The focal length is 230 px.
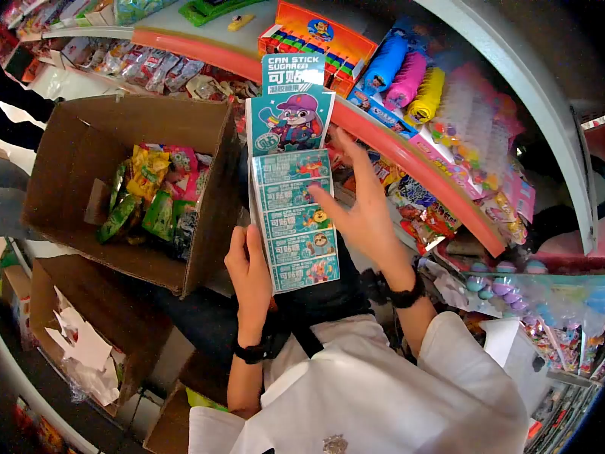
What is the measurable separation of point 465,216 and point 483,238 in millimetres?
100

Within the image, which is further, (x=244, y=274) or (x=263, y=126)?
(x=244, y=274)

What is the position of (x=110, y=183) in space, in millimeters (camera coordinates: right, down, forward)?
(-706, -164, 629)

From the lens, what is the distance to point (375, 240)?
26.1cm

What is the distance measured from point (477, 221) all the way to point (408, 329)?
13.15 inches

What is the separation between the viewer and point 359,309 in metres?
0.433

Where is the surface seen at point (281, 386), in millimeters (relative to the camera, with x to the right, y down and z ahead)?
(-29, 249, 300)

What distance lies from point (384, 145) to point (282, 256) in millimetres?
299

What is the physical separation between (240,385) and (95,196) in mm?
784

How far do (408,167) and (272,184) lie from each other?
0.300 meters

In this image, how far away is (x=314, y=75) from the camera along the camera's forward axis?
0.220m

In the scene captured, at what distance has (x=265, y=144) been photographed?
0.288 meters

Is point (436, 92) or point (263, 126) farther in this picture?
point (436, 92)

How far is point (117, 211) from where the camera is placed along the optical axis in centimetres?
61.6

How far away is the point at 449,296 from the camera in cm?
92.5

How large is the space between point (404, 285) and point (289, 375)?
0.729 ft

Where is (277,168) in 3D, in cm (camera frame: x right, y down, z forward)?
(-3.4, -8.0, 30.7)

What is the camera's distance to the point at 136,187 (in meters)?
0.635

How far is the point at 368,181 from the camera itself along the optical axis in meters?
0.244

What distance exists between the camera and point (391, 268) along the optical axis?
27.4 cm
